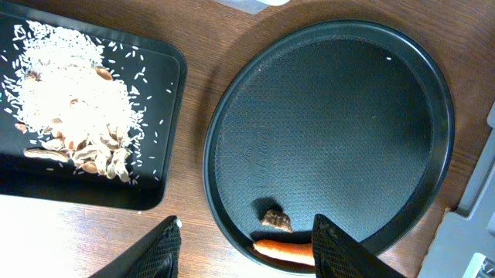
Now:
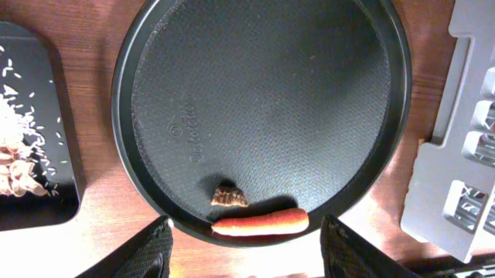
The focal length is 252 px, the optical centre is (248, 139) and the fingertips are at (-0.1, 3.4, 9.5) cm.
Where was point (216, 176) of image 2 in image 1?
[269, 199]
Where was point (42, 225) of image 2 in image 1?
[117, 208]
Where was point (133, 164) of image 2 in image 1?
[209, 172]
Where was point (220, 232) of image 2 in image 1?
[260, 251]
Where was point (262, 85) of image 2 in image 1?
[328, 130]
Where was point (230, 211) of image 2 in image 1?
[275, 233]
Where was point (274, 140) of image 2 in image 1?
[325, 179]
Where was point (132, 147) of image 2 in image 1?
[212, 157]
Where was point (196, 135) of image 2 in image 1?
[264, 160]
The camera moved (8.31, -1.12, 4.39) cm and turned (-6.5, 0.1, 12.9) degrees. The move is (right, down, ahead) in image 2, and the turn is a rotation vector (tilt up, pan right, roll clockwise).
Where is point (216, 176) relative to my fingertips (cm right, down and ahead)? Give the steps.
Match in image 1: (269, 199)
Lens distortion: small
Corrected for the turn = (269, 199) rotated by (6.5, -0.1, -12.9) degrees = (278, 164)
Disparity in x = 278 − 216 = 62 px
Pixels from centre = 278 − 248 = 30 px
Depth = (focal length × move right − pixels from centre × move ahead) ÷ disparity = (252 × 8.31 − 30 × 4.39) ÷ 62 = (2094.12 − 131.7) ÷ 62 = 1962.42 ÷ 62 = 31.7 cm
Right of the camera = (x − centre x) × depth ÷ focal length = (216 − 248) × 31.7 ÷ 252 = -4.0 cm
Down from the camera = (y − centre y) × depth ÷ focal length = (176 − 139) × 31.7 ÷ 252 = 4.7 cm
Offset = (right, down, depth) − fingertips = (-4.0, 4.7, 31.7) − (-0.1, 3.4, 9.5) = (-3.9, 1.3, 22.2) cm
Between the fingers? no
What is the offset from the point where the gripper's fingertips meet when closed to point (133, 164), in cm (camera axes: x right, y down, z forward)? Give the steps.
Match in image 1: (209, 172)
Lens distortion: small
Corrected for the turn = (209, 172) rotated by (6.5, -0.1, -12.9) degrees = (214, 151)
Disparity in x = 214 − 133 = 81 px
Pixels from centre = 214 − 248 = -34 px
Depth = (focal length × move right − pixels from centre × move ahead) ÷ disparity = (252 × 8.31 − (-34) × 4.39) ÷ 81 = (2094.12 − (-149.26)) ÷ 81 = 2243.38 ÷ 81 = 27.7 cm
Right of the camera = (x − centre x) × depth ÷ focal length = (133 − 248) × 27.7 ÷ 252 = -12.6 cm
Down from the camera = (y − centre y) × depth ÷ focal length = (164 − 139) × 27.7 ÷ 252 = 2.7 cm
Offset = (right, down, depth) − fingertips = (-12.6, 2.7, 27.7) − (-0.1, 3.4, 9.5) = (-12.5, -0.7, 18.2) cm
Between the fingers? no
